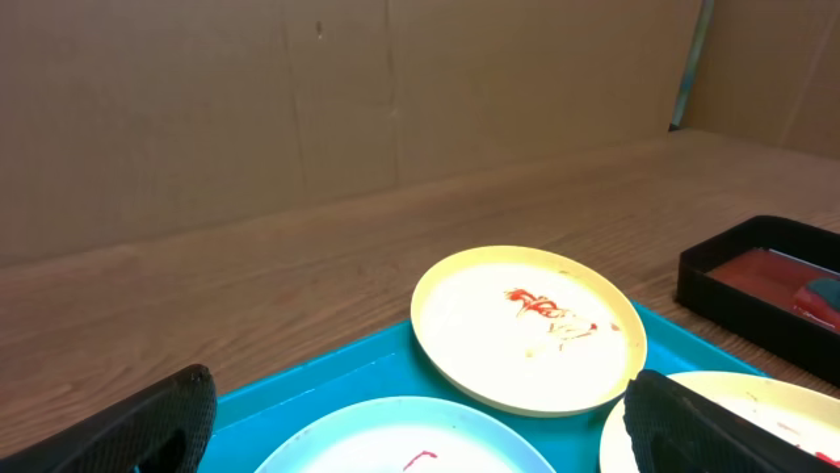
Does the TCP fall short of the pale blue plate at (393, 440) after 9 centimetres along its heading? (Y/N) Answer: Y.
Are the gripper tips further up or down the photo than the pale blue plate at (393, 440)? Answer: Up.
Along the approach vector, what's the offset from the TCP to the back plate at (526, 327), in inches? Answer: 8.7 inches.
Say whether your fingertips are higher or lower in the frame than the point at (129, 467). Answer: Higher.
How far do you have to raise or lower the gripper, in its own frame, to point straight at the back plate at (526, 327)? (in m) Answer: Down 0.155 metres.
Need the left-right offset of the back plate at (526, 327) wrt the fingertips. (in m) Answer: Right 0.088 metres.
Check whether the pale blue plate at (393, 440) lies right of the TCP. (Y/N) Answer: N.
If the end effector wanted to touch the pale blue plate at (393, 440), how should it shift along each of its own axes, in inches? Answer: Left 0.7 inches / down 6.4 inches / forward 4.6 inches.
